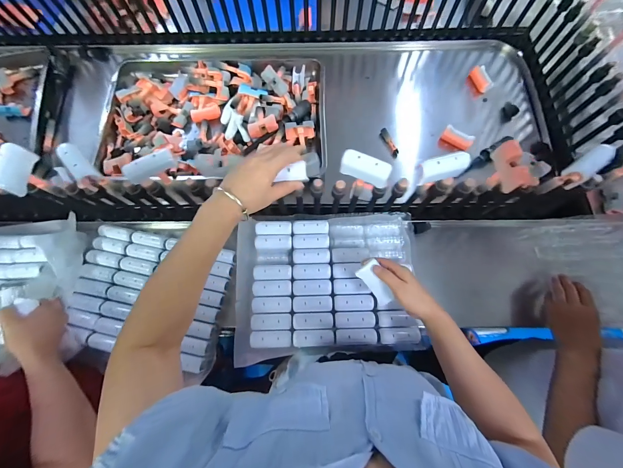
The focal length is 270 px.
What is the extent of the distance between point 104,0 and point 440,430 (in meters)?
1.18

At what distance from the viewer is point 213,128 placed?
76.2cm

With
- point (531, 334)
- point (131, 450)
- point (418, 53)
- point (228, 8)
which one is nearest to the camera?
point (131, 450)

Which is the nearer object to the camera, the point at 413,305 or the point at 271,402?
the point at 271,402

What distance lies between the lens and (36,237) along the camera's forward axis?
534 millimetres

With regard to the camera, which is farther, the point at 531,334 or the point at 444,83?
the point at 531,334

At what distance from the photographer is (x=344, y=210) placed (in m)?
0.61

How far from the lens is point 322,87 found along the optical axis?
2.432 feet

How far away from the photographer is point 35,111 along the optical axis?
73.2 cm

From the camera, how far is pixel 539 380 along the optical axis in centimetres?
54.0

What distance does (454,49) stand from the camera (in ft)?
2.89

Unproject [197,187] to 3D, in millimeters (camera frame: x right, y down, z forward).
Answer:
(-207, -85, 494)

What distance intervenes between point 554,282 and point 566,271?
0.156 feet

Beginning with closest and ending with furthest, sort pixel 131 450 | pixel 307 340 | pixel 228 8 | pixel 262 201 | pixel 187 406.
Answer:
1. pixel 131 450
2. pixel 187 406
3. pixel 262 201
4. pixel 307 340
5. pixel 228 8

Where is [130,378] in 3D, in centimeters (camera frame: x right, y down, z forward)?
(-18.5, 14.8, 27.9)

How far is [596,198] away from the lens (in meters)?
0.66

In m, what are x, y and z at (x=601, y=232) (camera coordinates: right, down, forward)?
(0.649, -0.003, 0.609)

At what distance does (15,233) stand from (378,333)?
2.515 feet

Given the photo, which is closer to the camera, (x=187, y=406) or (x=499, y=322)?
(x=187, y=406)

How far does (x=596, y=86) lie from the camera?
0.61 m

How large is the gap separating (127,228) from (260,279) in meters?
0.34

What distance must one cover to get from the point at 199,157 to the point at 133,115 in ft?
1.58

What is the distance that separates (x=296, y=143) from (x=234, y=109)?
0.20 meters
